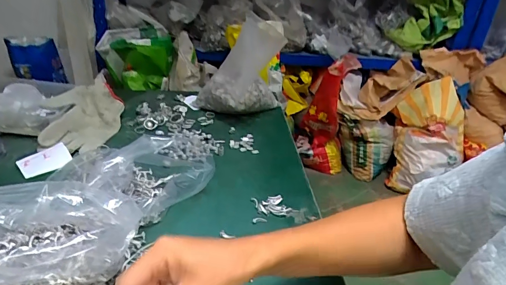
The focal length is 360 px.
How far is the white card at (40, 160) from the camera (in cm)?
60.0
